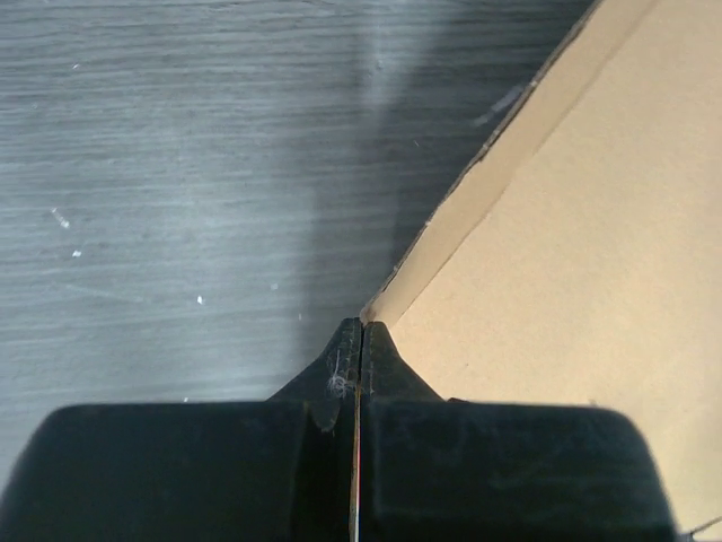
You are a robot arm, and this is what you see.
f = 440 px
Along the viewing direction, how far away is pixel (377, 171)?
186mm or so.
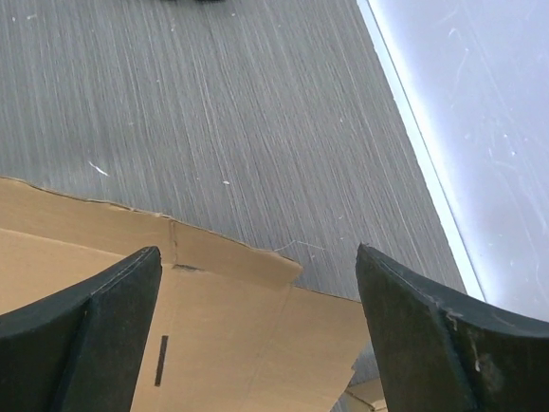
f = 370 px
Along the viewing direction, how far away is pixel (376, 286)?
126mm or so.
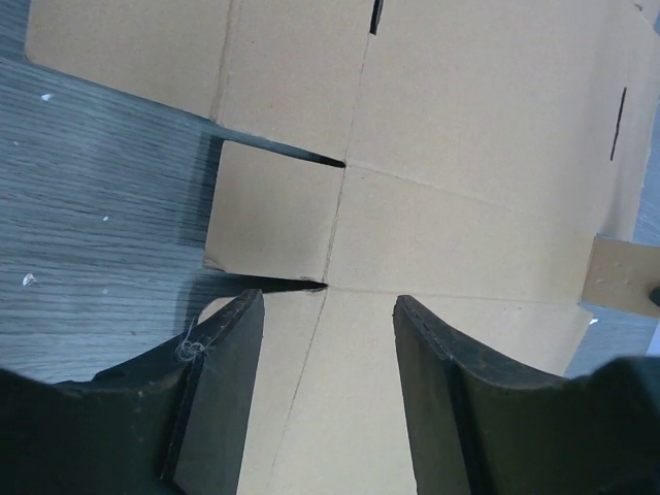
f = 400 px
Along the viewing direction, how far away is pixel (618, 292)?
321mm or so.
